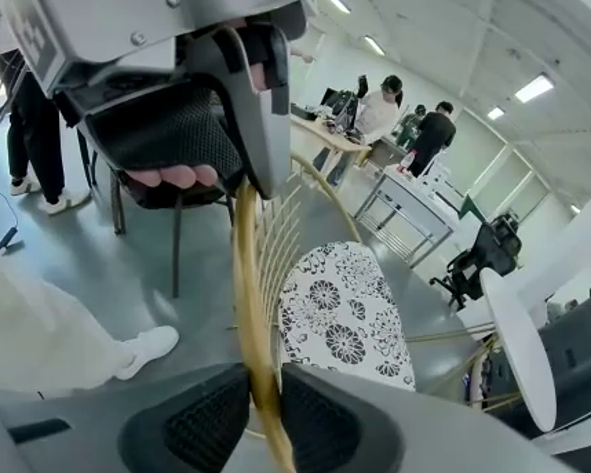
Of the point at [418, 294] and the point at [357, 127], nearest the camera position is the point at [418, 294].
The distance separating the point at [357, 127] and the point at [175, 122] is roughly 2.50 m.
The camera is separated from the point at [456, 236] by 3.54 m.
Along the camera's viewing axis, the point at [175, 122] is 0.11 m out.
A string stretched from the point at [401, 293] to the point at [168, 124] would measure 1.58 m.
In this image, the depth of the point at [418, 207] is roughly 1.54 m.
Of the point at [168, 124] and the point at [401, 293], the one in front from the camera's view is the point at [168, 124].
